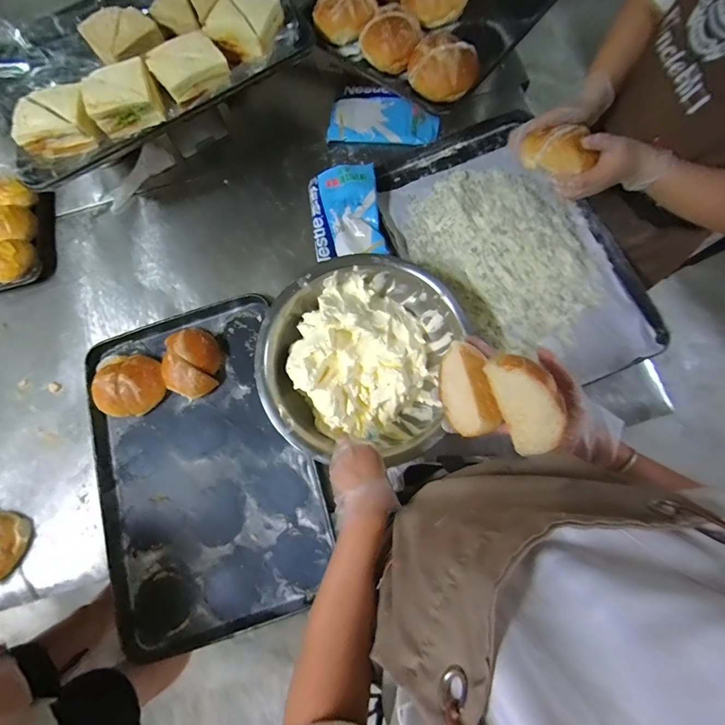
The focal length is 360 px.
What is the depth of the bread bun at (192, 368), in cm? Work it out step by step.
Edges: (191, 327), (191, 400)
True span ≈ 14.6 cm
Span in pixels = 400 - 327 = 73 px
Distance from the camera = focal length · true span / span in pixels = 360 · 14.6 / 73 = 72.0 cm
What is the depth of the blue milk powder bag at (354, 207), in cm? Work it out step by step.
Edges: (341, 164), (352, 254)
True span ≈ 19.1 cm
Span in pixels = √((352 - 341)² + (254 - 164)²) = 91 px
Distance from the camera = focal length · true span / span in pixels = 360 · 19.1 / 91 = 75.6 cm
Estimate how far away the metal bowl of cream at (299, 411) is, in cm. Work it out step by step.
Edges: (259, 336), (466, 336)
True span ≈ 38.6 cm
Span in pixels = 466 - 259 = 207 px
Distance from the camera = focal length · true span / span in pixels = 360 · 38.6 / 207 = 67.1 cm
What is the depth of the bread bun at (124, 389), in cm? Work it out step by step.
Edges: (90, 389), (167, 389)
True span ≈ 15.5 cm
Span in pixels = 167 - 90 = 77 px
Distance from the camera = focal length · true span / span in pixels = 360 · 15.5 / 77 = 72.5 cm
